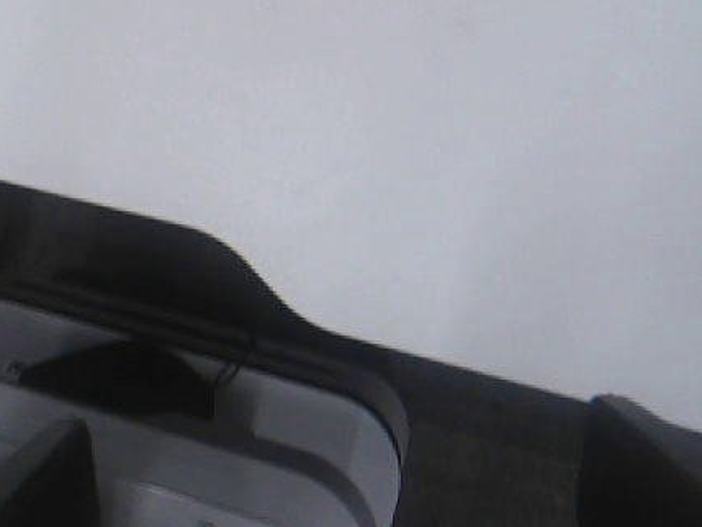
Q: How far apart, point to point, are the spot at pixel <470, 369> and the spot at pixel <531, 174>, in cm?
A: 7.0 cm
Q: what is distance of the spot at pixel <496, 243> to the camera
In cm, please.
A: 28.2 cm
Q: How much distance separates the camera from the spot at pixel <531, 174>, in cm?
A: 27.8 cm
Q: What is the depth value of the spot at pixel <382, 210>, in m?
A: 0.288 m
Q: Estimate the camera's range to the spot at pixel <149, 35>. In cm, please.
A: 29.4 cm
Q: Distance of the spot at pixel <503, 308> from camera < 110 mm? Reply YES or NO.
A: NO
